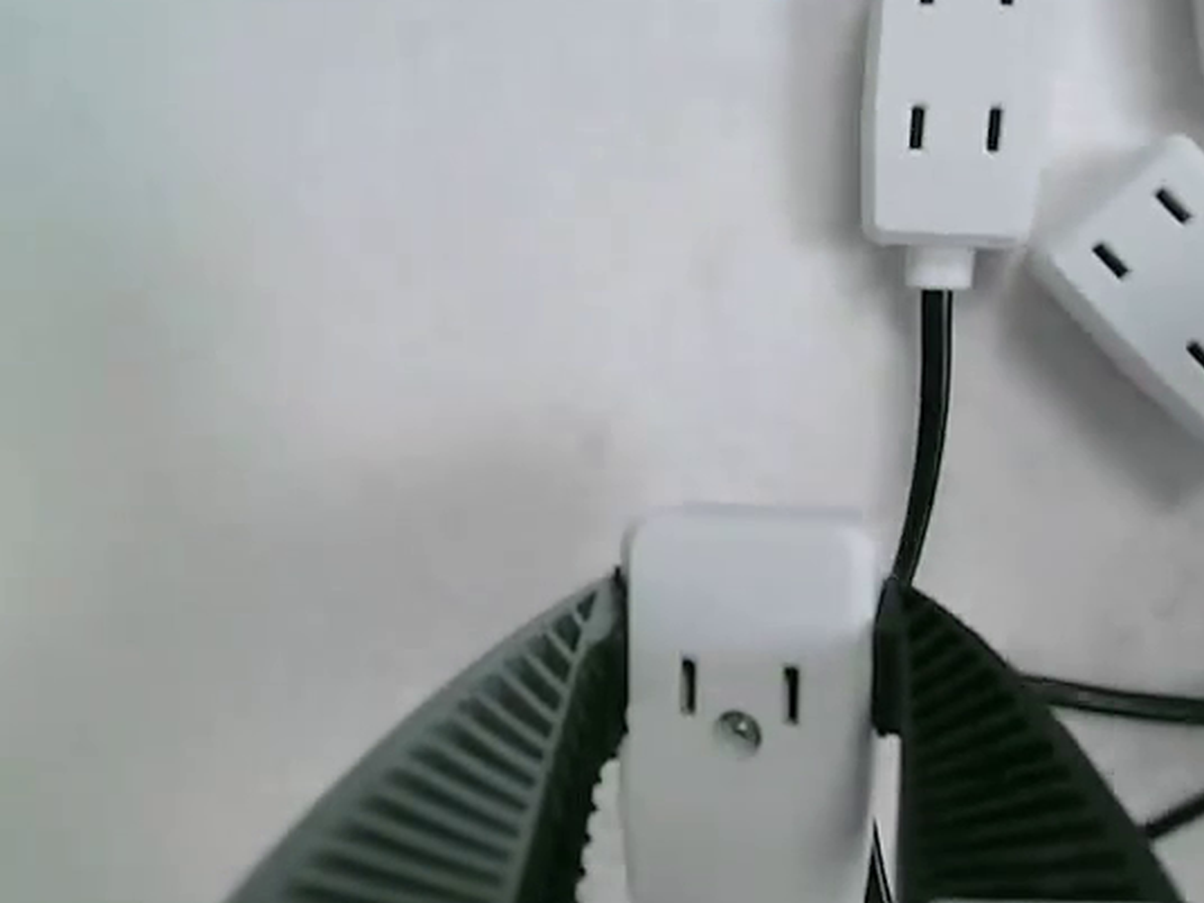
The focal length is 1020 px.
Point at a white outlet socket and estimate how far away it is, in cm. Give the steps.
Position in the image: (749, 760)
Edges: (627, 718), (872, 729)
Size in pixels = √((872 - 627)² + (729 - 718)²) = 245 px
Actual size ≈ 2.9 cm
Depth = focal length · actual size / size in pixels = 1020 · 2.9 / 245 = 12.1 cm
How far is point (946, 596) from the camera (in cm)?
17.7
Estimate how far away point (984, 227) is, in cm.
15.8
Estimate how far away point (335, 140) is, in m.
0.168
